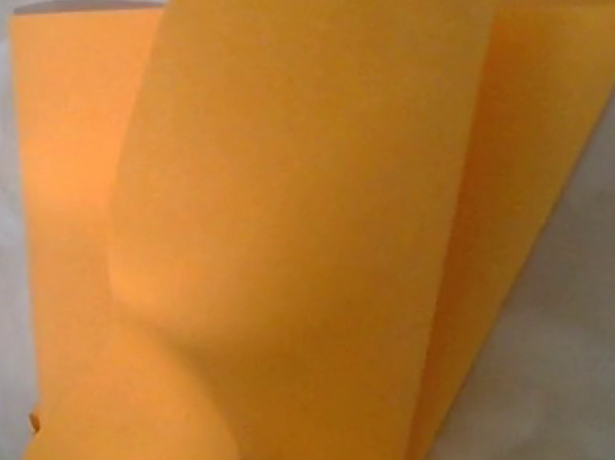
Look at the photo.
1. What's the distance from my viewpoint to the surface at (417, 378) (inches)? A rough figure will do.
3
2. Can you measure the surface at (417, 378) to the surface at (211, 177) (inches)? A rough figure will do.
1
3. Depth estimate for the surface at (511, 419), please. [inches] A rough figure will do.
3
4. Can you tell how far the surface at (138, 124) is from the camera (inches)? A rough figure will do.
3
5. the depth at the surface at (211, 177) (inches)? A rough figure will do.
3
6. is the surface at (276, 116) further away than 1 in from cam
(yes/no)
yes
